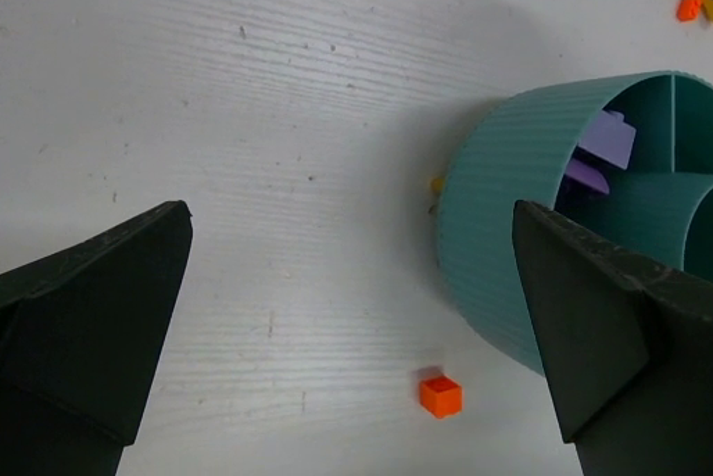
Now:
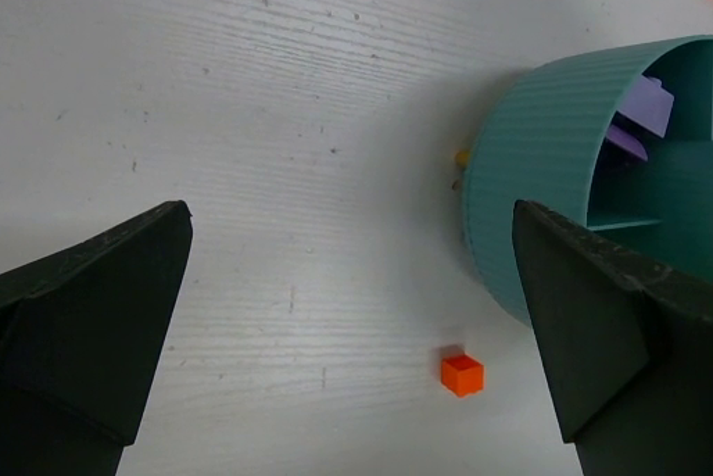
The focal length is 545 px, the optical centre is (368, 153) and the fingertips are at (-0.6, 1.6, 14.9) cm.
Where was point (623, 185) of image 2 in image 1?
[587, 216]
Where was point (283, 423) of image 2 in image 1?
[263, 447]
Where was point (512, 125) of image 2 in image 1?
[482, 155]
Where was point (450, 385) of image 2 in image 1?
[429, 407]
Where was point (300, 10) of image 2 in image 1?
[277, 42]
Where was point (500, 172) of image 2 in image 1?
[472, 199]
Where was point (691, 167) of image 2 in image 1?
[651, 199]
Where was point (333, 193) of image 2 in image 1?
[311, 220]
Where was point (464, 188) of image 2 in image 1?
[438, 214]
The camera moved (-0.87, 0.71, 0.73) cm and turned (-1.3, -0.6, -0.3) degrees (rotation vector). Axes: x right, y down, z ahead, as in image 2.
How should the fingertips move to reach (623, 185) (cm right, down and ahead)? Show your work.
In image 1: (587, 216)
Lens distortion: small
Corrected for the turn = (587, 216) rotated by (1.3, 0.6, 0.3) degrees = (593, 205)
Parallax in x = 593 - 623 = -30 px
Pixels from centre = 593 - 368 = 225 px
Depth = (focal length · move right - pixels from centre · move ahead) / parallax = (545 · (-0.87) - 225 · 0.73) / (-30) = (-474.15 - 164.25) / (-30) = -638.4 / (-30) = 21.3 cm
Right of the camera = (x - centre x) · depth / focal length = (623 - 368) · 21.3 / 545 = 10.0 cm
Down from the camera = (y - centre y) · depth / focal length = (185 - 153) · 21.3 / 545 = 1.3 cm
From the fingertips = (right, down, depth) - fingertips = (10.0, 1.3, 21.3) - (-0.6, 1.6, 14.9) = (10.6, -0.3, 6.4) cm
Is that point where the fingertips would close? no
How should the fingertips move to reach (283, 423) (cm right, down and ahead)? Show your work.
In image 1: (263, 447)
Lens distortion: small, but the shift is too small to rely on once the turn is undone
Depth ≈ 24.4 cm
Right of the camera = (x - centre x) · depth / focal length = (283 - 368) · 24.4 / 545 = -3.8 cm
Down from the camera = (y - centre y) · depth / focal length = (423 - 153) · 24.4 / 545 = 12.1 cm
From the fingertips = (right, down, depth) - fingertips = (-3.8, 12.1, 24.4) - (-0.6, 1.6, 14.9) = (-3.2, 10.5, 9.5) cm
Is that point where the fingertips would close? no
